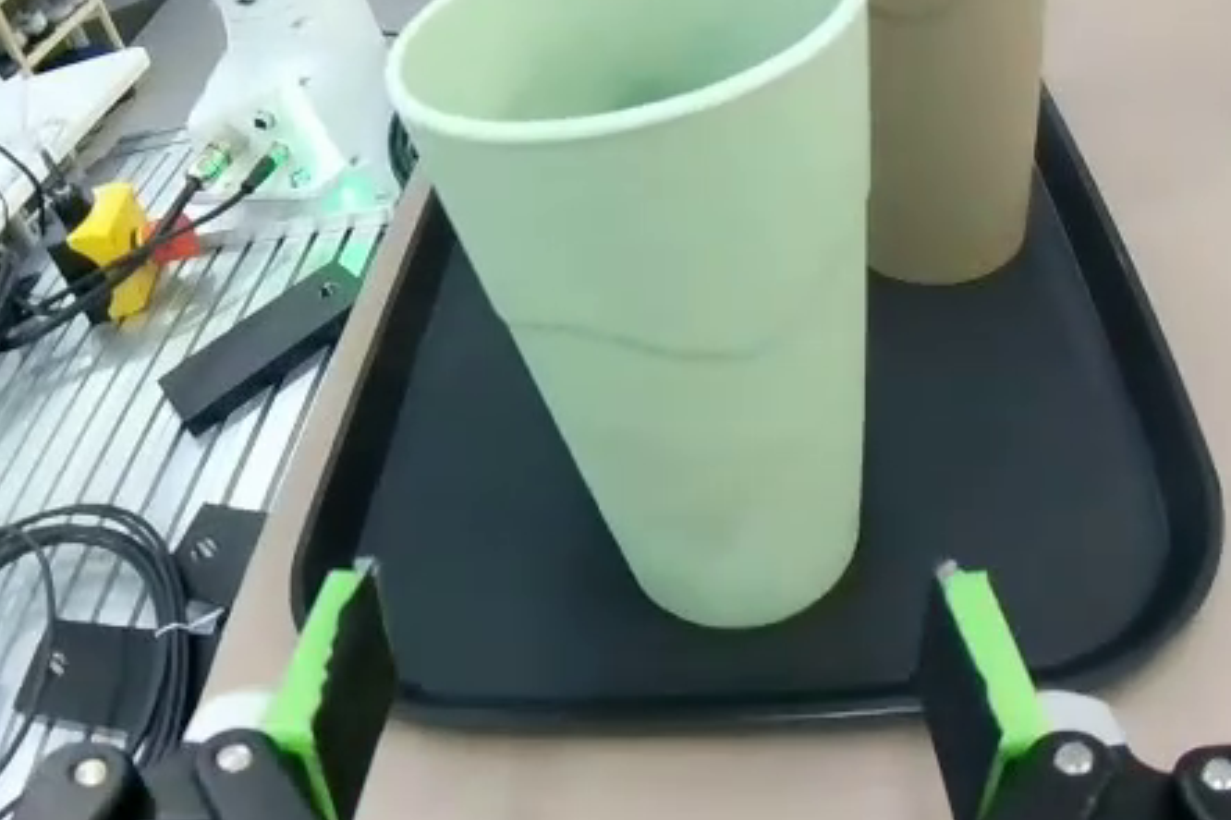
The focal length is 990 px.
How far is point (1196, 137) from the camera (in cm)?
35.9
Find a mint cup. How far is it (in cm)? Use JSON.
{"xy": [583, 175], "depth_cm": 14.6}
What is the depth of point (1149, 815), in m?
0.080
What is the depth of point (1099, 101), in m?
0.390
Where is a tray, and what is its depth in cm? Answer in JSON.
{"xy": [1032, 452], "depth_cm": 26.8}
